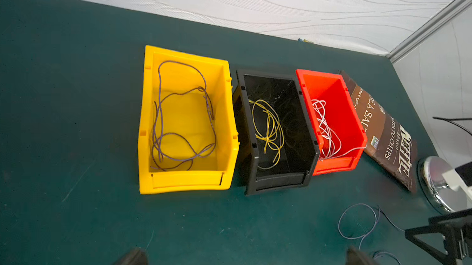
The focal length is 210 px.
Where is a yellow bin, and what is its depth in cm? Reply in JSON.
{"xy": [186, 121], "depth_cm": 34.5}
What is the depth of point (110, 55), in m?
0.341
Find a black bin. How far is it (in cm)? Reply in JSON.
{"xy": [277, 89], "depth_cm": 38.8}
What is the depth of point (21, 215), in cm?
23.3
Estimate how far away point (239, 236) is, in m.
0.314
